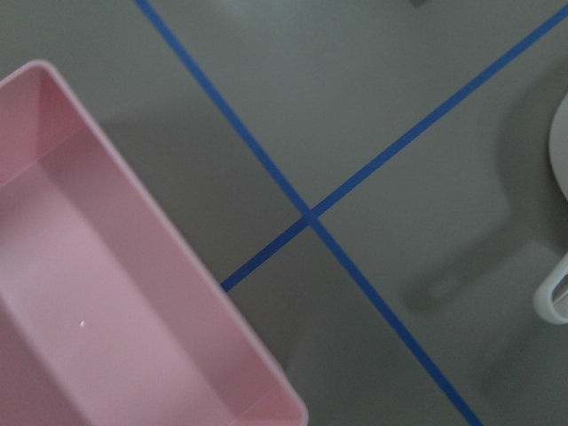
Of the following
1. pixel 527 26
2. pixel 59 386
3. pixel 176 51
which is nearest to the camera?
pixel 59 386

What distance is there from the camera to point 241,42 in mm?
414

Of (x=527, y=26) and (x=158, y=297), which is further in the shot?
(x=527, y=26)

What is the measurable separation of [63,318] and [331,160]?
287mm

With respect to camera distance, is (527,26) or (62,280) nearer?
(62,280)

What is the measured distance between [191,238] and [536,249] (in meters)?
0.338

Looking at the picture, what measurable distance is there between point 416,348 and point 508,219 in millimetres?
158

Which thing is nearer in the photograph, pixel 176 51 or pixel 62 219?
pixel 62 219

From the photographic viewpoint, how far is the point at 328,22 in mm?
423

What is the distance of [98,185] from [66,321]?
0.126 metres

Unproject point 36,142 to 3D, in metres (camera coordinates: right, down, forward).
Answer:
(-0.217, -0.064, 0.361)

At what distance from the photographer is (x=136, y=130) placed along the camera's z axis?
39.6 cm

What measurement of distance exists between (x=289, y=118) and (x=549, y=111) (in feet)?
0.888

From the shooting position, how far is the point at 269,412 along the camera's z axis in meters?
0.350

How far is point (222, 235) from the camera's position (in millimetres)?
389

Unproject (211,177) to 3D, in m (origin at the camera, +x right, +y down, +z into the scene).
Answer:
(-0.070, -0.037, 0.395)

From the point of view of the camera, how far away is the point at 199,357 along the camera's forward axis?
1.226 feet

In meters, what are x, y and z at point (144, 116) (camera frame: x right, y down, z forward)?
(-0.135, -0.095, 0.398)

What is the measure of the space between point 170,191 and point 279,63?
0.547ft

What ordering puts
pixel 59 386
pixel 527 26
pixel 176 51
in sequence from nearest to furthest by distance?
pixel 59 386 < pixel 176 51 < pixel 527 26

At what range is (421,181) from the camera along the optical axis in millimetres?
410

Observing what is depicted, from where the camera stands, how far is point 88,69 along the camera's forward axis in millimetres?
400

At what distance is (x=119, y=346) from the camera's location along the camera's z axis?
0.370 metres
